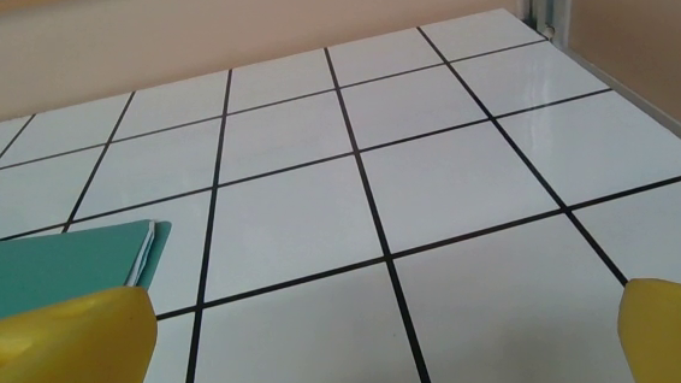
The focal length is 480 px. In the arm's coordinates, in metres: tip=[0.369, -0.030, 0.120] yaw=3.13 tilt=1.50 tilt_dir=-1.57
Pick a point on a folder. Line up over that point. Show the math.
Folder: pixel (66, 255)
Where the gripper would land: below the picture
Gap right in the picture: about -0.205 m
Gap up in the picture: about 0.145 m
Picture right, in the arm's axes = (cos(yaw), sin(yaw)) = (cos(3.13), sin(3.13)) = (-1.000, 0.012)
Picture up, in the arm's axes = (-sin(yaw), cos(yaw)) = (-0.012, -1.000)
Move = gap right * picture right + gap up * picture up = -0.205 * (-1.000, 0.012) + 0.145 * (-0.012, -1.000) = (0.203, -0.147) m
Goal = tip + move = (0.369, -0.030) + (0.203, -0.147) = (0.572, -0.177) m
Length of the move = sqrt(0.203^2 + (-0.147)^2) = 0.251 m
Already lined up (within 0.02 m)? 0.251 >= 0.02, so no
